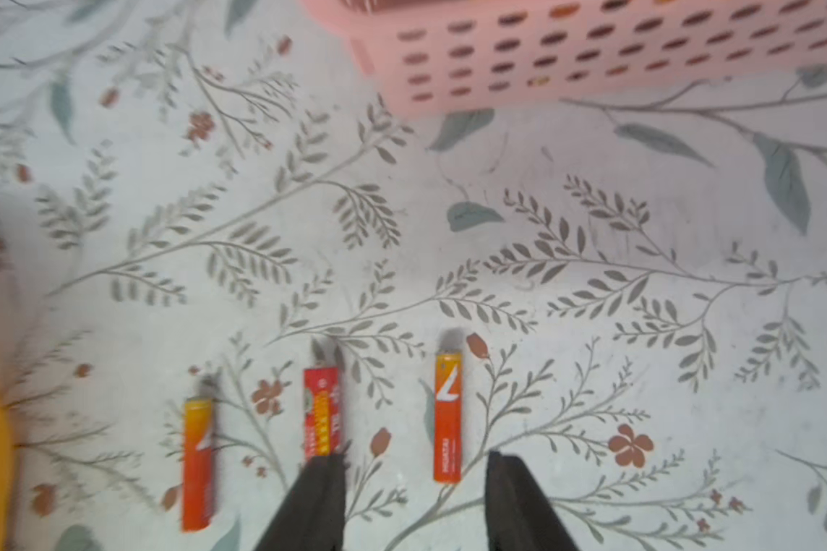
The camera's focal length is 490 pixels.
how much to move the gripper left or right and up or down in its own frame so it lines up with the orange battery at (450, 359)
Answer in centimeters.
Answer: Right: 1.3 cm and down: 4.1 cm.
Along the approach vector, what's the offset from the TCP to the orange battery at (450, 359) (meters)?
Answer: Around 0.078 m.
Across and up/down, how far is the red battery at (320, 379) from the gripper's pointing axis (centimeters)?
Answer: Left: 3.6 cm and down: 4.6 cm.
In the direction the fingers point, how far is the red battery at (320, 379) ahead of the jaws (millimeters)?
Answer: Around 73 mm.
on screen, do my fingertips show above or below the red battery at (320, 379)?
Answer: Below.
